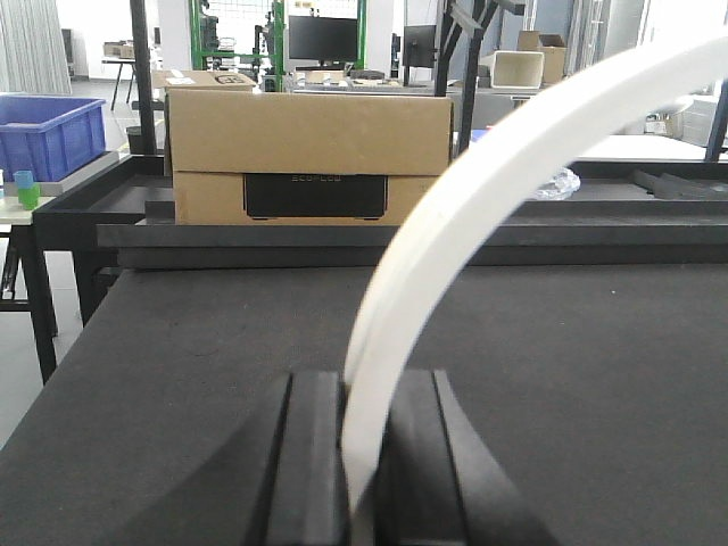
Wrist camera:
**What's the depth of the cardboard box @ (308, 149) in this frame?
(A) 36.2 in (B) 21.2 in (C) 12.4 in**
(A) 36.2 in

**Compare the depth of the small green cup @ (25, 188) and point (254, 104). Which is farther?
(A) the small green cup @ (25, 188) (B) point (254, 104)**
(A) the small green cup @ (25, 188)

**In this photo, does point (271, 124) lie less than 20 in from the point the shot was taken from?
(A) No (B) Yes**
(A) No

